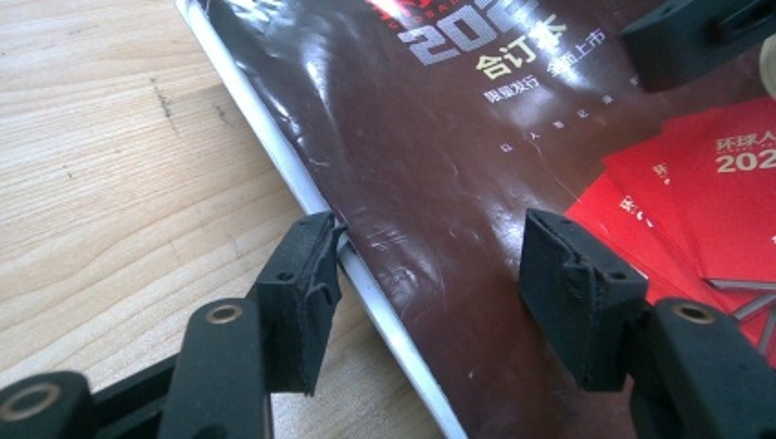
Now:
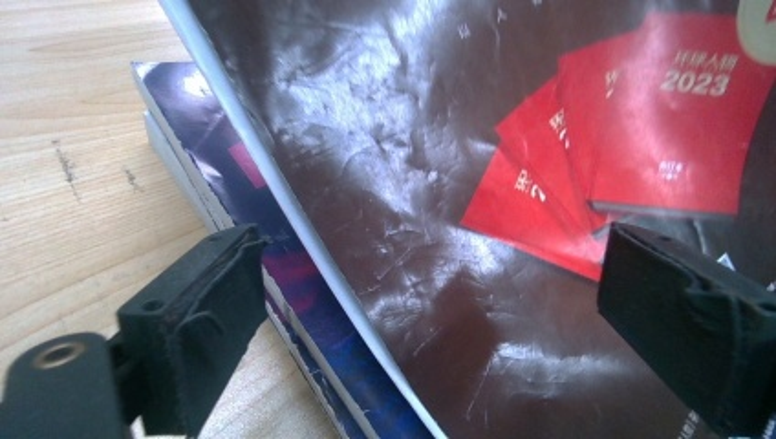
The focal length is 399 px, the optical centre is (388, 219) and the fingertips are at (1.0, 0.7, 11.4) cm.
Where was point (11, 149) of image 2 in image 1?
[117, 87]
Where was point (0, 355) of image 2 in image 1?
[124, 271]
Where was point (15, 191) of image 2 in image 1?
[123, 125]
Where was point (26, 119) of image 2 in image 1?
[126, 59]
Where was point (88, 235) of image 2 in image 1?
[188, 166]
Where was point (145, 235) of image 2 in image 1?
[238, 167]
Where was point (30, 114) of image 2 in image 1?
[129, 54]
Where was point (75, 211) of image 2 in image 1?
[175, 144]
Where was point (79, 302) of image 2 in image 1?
[185, 228]
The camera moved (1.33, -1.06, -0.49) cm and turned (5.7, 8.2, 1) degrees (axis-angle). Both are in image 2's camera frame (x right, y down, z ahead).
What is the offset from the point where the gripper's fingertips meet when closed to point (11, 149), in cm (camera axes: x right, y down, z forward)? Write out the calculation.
Same point in image 1: (117, 87)
Lens distortion: small
Corrected for the turn = (117, 87) rotated by (-5.7, -8.2, -1) degrees = (32, 123)
Disparity in y = 123 - 149 = -26 px
Pixels from centre = 123 - 219 = -96 px
Depth = (focal length * move down - pixels from centre * move ahead) / disparity = (399 * (-1.06) - (-96) * (-0.49)) / (-26) = (-422.94 - 47.04) / (-26) = -469.98 / (-26) = 18.1 cm
Right of the camera ~ -17.3 cm
Down from the camera ~ -3.2 cm
Offset = (right, down, depth) - fingertips = (-17.3, -3.2, 18.1) - (1.0, 0.7, 11.4) = (-18.3, -3.9, 6.7) cm
Between the fingers? no
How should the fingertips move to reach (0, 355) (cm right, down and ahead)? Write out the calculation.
Same point in image 1: (124, 271)
Lens distortion: small
Corrected for the turn = (124, 271) rotated by (-5.7, -8.2, -1) degrees = (27, 327)
Disparity in y = 327 - 355 = -28 px
Pixels from centre = 327 - 219 = 108 px
Depth = (focal length * move down - pixels from centre * move ahead) / disparity = (399 * (-1.06) - 108 * (-0.49)) / (-28) = (-422.94 - (-52.92)) / (-28) = -370.02 / (-28) = 13.2 cm
Right of the camera = (x - centre x) * depth / focal length = (0 - 388) * 13.2 / 399 = -12.8 cm
Down from the camera = (y - centre y) * depth / focal length = (355 - 219) * 13.2 / 399 = 4.5 cm
Offset = (right, down, depth) - fingertips = (-12.8, 4.5, 13.2) - (1.0, 0.7, 11.4) = (-13.8, 3.8, 1.8) cm
Between the fingers? no
